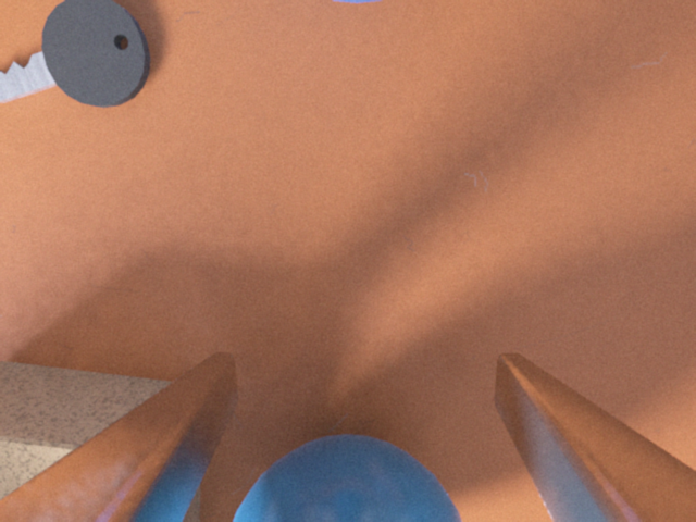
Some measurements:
nearer the camera? the key seen at (85, 56) or the surface at (465, 422)
the key seen at (85, 56)

How far into the scene is the surface at (487, 212), counting from the camera, in inches?
5.0 inches

For this image, determine the depth of the surface at (276, 148). [inches]
4.9 inches

What distance separates the surface at (487, 212) from the surface at (314, 286), in inches?
2.2 inches

